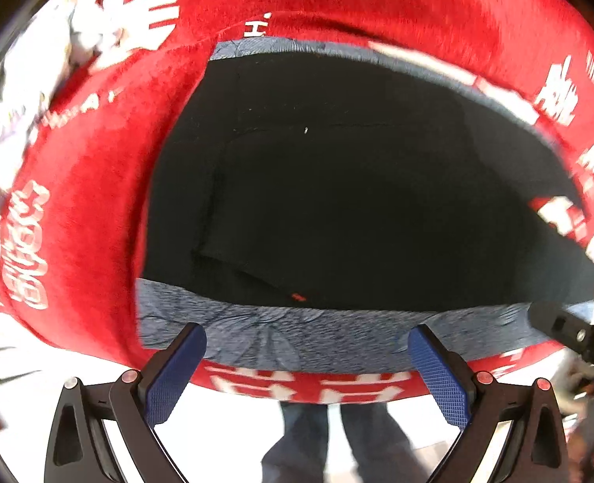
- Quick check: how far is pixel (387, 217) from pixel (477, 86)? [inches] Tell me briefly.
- The real-world distance between pixel (387, 217) and pixel (477, 86) is approximately 11.9 inches.
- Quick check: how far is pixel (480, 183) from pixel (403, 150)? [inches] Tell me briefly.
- The real-world distance between pixel (480, 183) and pixel (403, 150) is approximately 3.3 inches.
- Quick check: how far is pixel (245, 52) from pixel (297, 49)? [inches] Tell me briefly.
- The real-world distance between pixel (245, 52) and pixel (297, 49) is approximately 2.2 inches.
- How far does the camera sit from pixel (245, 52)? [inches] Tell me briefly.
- Looking through the camera, pixel (245, 52) is about 7.8 inches away.
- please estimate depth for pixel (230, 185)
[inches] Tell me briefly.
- The distance from the camera to pixel (230, 185) is 6.1 inches.
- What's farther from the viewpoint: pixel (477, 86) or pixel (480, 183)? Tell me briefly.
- Between pixel (477, 86) and pixel (480, 183), the object deeper in the scene is pixel (477, 86).
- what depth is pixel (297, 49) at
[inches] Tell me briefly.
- From the viewpoint of this photo, pixel (297, 49) is 7.7 inches away.
